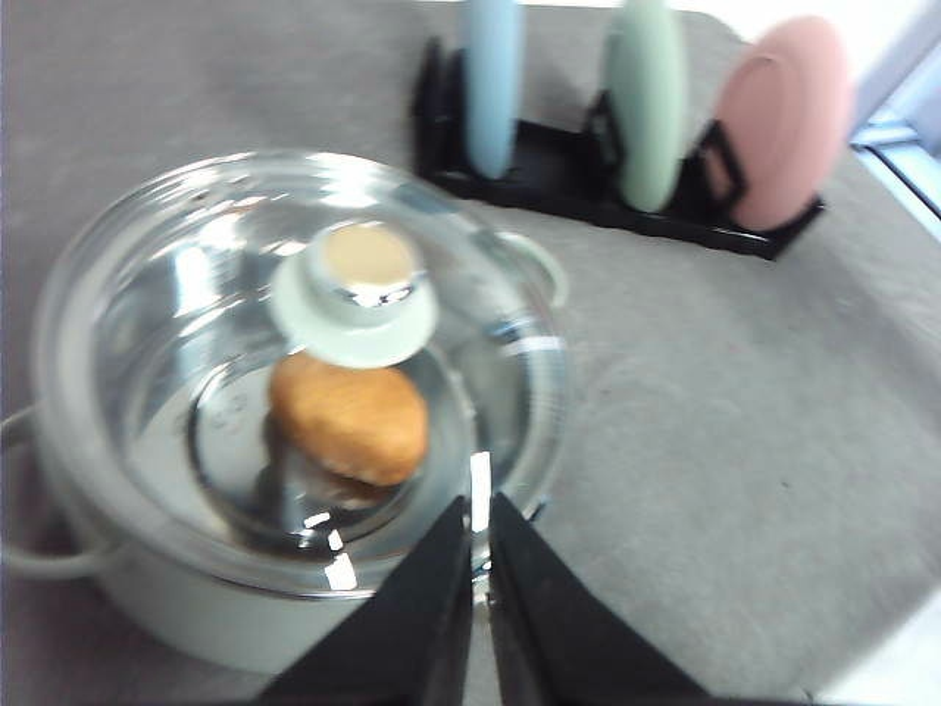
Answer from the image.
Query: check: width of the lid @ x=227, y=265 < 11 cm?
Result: No
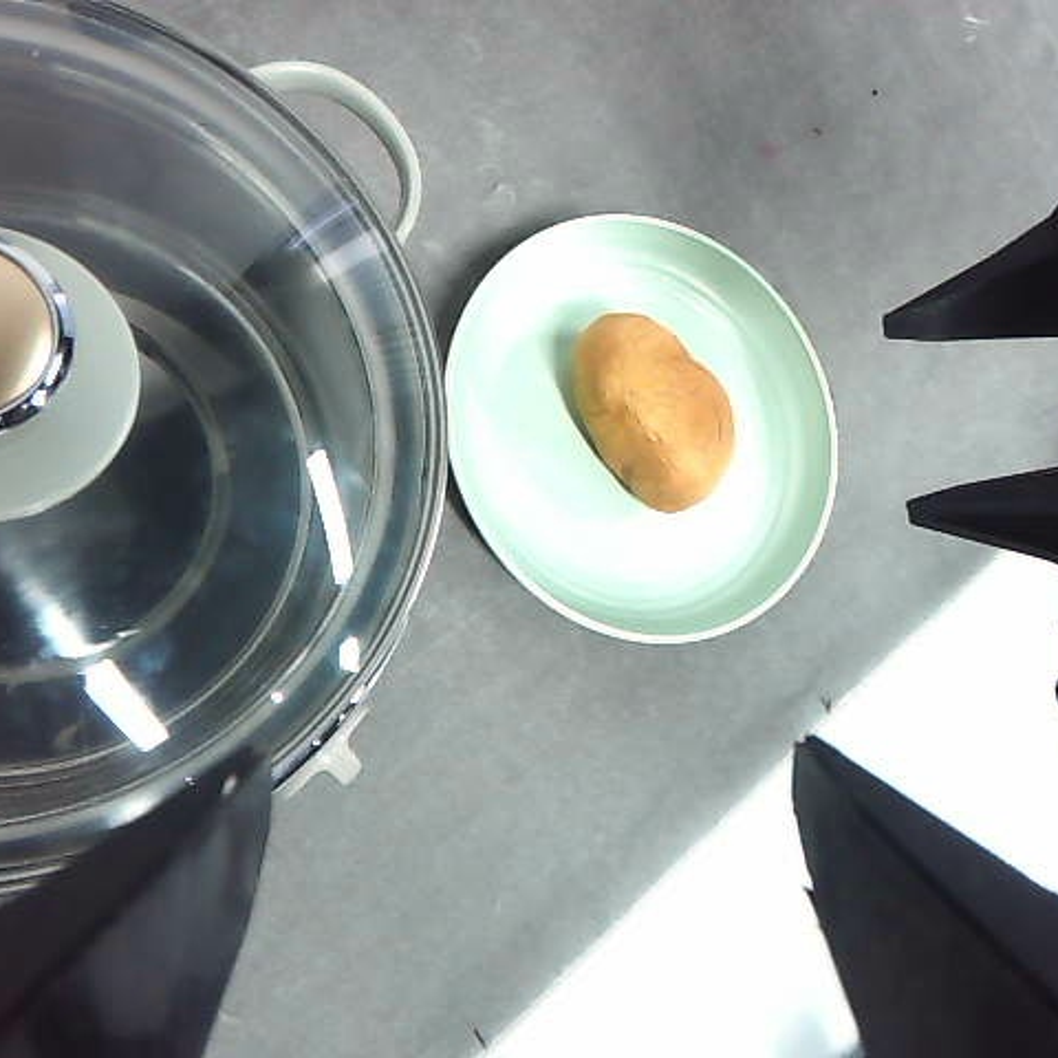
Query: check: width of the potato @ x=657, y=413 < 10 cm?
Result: Yes
